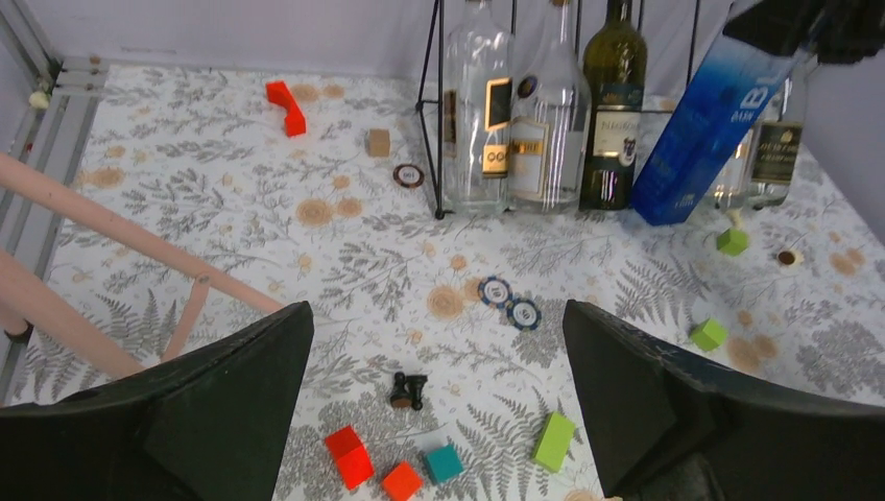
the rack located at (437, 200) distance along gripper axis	31.1 cm.
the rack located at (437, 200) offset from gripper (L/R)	0.6 cm to the left.
